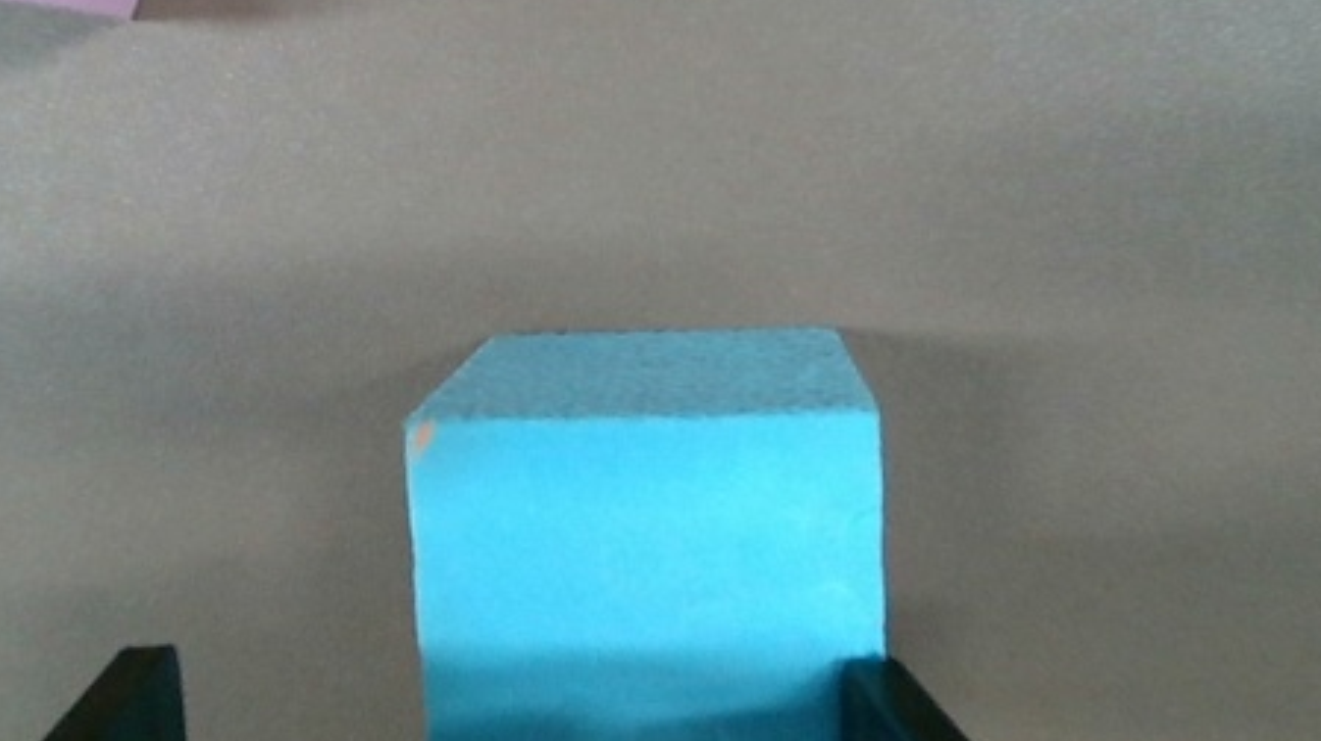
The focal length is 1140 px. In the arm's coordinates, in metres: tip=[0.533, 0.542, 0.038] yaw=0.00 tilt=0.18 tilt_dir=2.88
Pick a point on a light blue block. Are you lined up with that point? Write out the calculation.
Light blue block: pixel (642, 601)
Going straight down, the gripper lands at: (520, 657)
Gap right in the picture ≈ 0.020 m
Gap up in the picture ≈ 0.017 m
Picture right, in the arm's axes = (cos(yaw), sin(yaw)) = (cos(0.00), sin(0.00)) = (1.000, 0.000)
Picture up, in the arm's axes = (-sin(yaw), cos(yaw)) = (0.000, 1.000)
Move = gap right * picture right + gap up * picture up = 0.020 * (1.000, 0.000) + 0.017 * (0.000, 1.000) = (0.020, 0.017) m
Goal = tip + move = (0.533, 0.542) + (0.020, 0.017) = (0.553, 0.559) m
Length of the move = sqrt(0.020^2 + 0.017^2) = 0.026 m
Lined up (within 0.02 m)? 0.026 >= 0.02, so no
